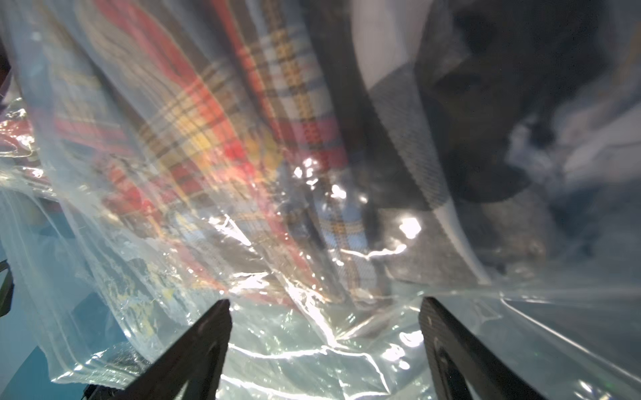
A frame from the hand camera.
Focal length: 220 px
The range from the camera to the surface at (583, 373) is 9 centimeters.
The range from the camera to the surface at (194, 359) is 7 centimeters.
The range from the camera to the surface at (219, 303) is 9 centimeters.
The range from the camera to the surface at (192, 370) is 7 centimeters.
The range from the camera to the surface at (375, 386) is 15 centimeters.
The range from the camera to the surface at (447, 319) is 8 centimeters.
